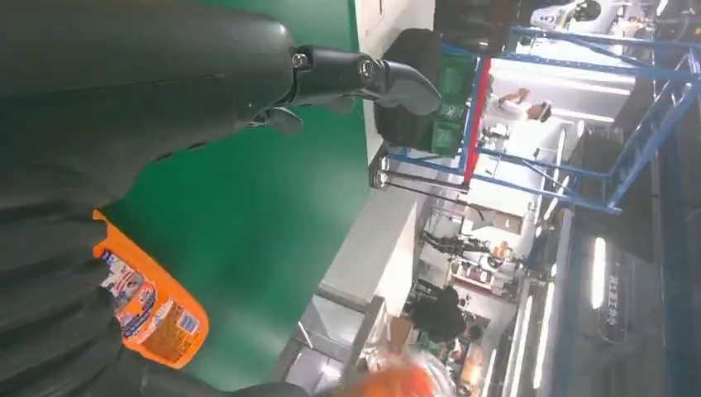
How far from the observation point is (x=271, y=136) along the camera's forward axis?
1.650 ft

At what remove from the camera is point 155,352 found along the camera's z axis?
1.080 feet
